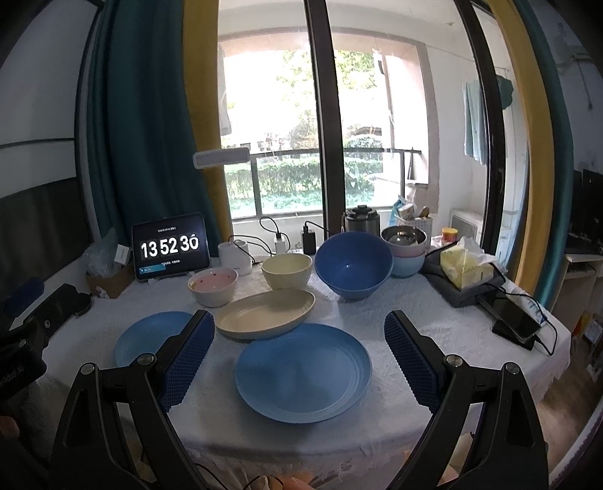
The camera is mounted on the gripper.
Identify whichever of the tablet clock @ (169, 247) and the cream plate @ (265, 314) lies farther from the camera. Tell me briefly.
the tablet clock

Which lies at a shorter distance from the camera: the tissue box @ (465, 265) or the large blue bowl @ (352, 264)? Tell me briefly.
The tissue box is nearer the lens.

How far off is point (455, 257) from whoever took this picture? Tell me briefly.
The camera is 17.4 inches from point (455, 257).

nearer the camera? point (204, 401) or point (151, 92)
Tell me briefly.
Point (204, 401).

Need to know the nearer one: point (132, 253) or point (417, 302). Tell me briefly.
It looks like point (417, 302) is nearer.

How far is point (434, 405) from me, looking through this camera? Tell me briefly.
Looks like 2.3 inches.

So how far away from us is point (414, 213) in this picture? Tell me briefly.
I'd say 24.1 inches.

